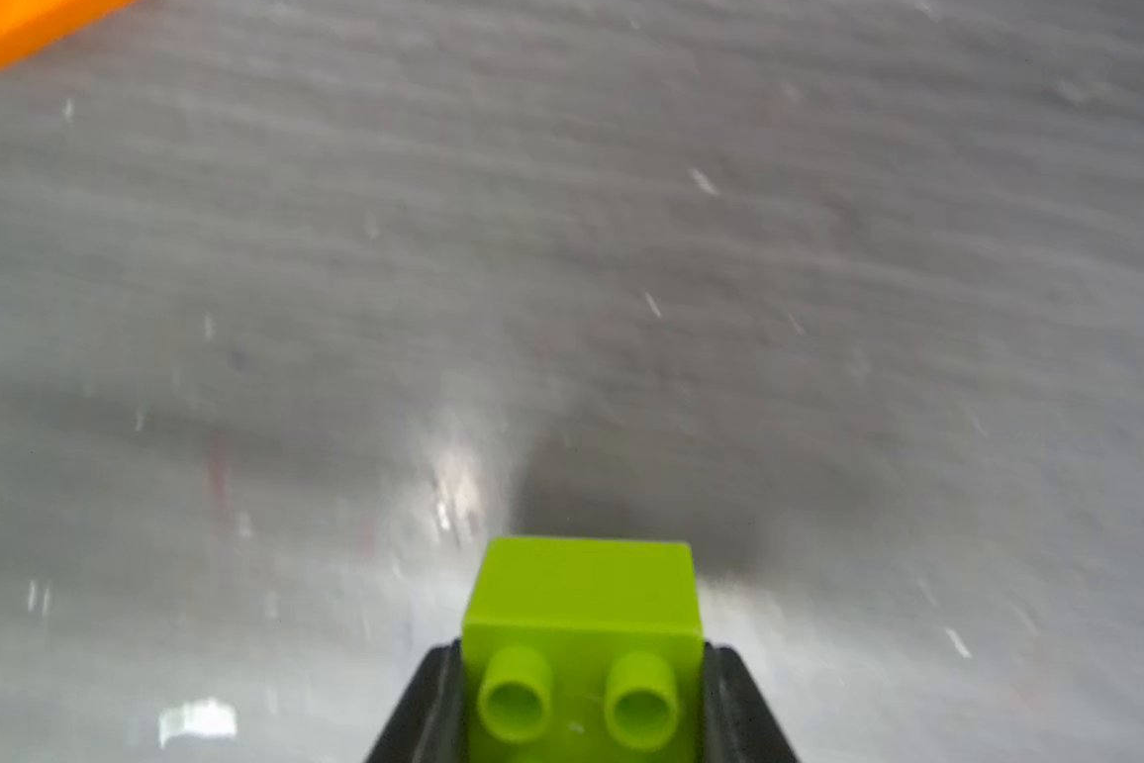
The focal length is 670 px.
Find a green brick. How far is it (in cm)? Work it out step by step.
Pixel: (586, 615)
Opposite edges: (469, 691), (699, 702)
Size in the image = √((699 - 469)² + (702 - 691)²) = 230 px
Physical size ≈ 2.8 cm
Distance from the camera = focal length × physical size / size in the image = 670 × 2.8 / 230 = 8.2 cm
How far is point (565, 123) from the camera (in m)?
0.10
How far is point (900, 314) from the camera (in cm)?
10.3
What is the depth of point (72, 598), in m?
0.12
